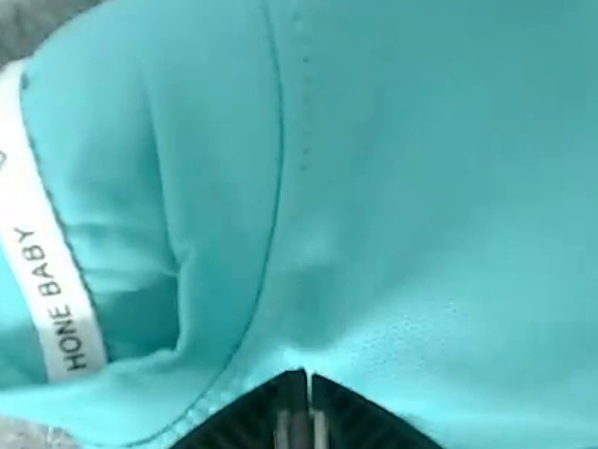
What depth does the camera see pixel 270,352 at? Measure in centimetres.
12.3 cm
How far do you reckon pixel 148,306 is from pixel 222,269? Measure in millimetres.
14 mm
